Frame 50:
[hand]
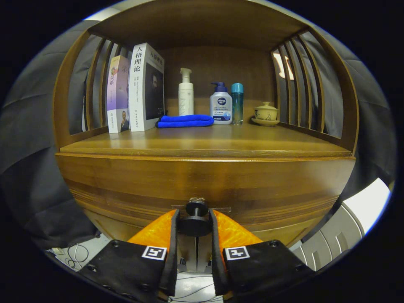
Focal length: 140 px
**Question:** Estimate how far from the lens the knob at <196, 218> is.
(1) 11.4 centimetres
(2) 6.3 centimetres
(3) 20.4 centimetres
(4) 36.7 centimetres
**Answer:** 1

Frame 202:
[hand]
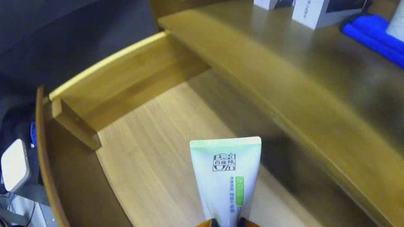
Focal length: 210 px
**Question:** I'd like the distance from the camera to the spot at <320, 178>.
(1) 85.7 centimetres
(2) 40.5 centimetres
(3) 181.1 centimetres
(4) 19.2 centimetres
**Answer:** 4

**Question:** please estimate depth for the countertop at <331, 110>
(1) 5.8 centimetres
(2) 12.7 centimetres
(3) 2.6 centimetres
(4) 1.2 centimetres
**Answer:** 2

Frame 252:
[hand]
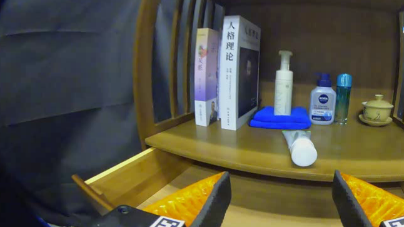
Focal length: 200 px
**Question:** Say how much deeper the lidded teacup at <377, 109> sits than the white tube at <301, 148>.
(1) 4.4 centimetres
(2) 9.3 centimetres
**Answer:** 2

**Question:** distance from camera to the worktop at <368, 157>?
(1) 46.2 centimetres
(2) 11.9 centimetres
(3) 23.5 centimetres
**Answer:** 3

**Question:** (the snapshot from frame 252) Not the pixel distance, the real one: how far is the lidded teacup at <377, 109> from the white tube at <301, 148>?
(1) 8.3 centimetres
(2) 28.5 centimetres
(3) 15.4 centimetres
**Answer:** 2

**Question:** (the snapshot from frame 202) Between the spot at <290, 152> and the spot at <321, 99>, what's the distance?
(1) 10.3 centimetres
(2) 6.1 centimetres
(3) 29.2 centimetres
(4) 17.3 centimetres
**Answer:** 1

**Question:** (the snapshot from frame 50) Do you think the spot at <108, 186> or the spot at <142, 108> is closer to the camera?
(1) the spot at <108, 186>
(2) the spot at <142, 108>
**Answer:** 1

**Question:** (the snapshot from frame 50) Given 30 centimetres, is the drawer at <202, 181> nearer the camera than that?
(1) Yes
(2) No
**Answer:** 1

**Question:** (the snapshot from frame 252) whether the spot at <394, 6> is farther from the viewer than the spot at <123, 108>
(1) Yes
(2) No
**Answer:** 2

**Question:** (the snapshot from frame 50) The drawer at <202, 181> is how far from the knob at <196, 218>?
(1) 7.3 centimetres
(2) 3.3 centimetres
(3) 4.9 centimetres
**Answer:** 3

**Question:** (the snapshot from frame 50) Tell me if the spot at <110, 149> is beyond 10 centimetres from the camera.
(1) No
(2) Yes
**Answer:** 2

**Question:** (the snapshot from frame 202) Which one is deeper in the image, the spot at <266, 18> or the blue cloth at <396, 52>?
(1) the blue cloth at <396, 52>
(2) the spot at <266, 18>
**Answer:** 2

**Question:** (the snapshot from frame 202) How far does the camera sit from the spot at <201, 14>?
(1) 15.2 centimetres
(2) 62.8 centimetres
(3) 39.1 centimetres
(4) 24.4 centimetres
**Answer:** 4

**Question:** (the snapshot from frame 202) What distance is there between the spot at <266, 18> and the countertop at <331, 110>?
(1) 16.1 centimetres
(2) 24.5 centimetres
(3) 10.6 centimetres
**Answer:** 1

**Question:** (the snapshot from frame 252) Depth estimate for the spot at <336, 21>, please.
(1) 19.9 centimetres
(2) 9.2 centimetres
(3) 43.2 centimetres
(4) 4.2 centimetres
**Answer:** 3

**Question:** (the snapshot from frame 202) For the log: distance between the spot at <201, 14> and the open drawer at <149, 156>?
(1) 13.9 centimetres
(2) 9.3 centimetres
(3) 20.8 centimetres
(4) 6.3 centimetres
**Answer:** 3

